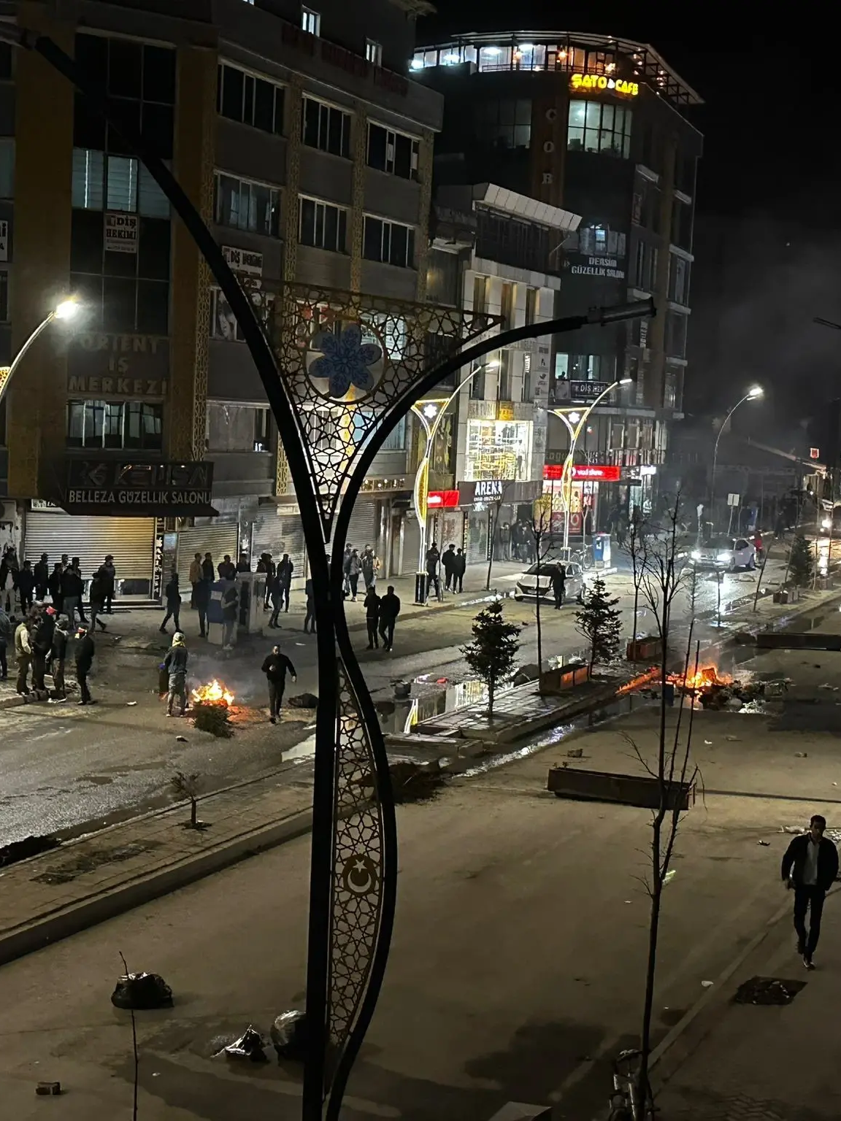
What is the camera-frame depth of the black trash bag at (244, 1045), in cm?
1268.0
